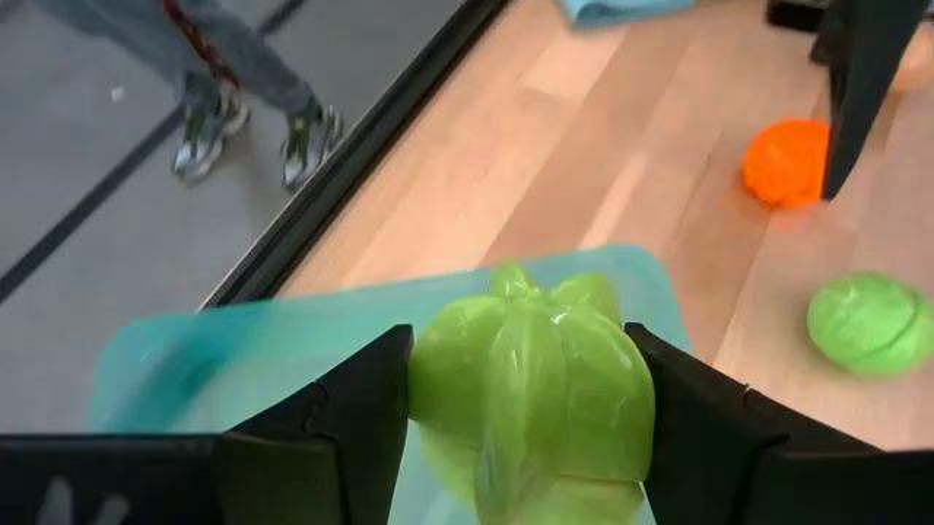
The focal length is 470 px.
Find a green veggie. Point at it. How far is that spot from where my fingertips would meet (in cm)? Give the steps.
Where the fingertips would meet: pixel (515, 349), depth ≈ 11.0 cm
Green veggie: pixel (533, 394), depth ≈ 7.8 cm
Forward = object depth - fingertip depth = 7.8 - 11.0 = -3.2 cm
Right of the fingertips ≈ 0.0 cm
Down from the fingertips ≈ 0.2 cm
Total distance = √(forward² + right² + down²) = √((-3.2)² + 0.0² + 0.2²) = 3.2 cm
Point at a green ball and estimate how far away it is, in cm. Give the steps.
Location: (870, 318)
Opposite edges: (870, 271), (870, 374)
Apparent size = 374 - 271 = 103 px
Real size ≈ 4.9 cm
Distance from the camera = focal length · real size / apparent size = 470 · 4.9 / 103 = 22.4 cm
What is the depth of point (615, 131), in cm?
32.3
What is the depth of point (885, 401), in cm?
23.6
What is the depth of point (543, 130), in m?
0.327
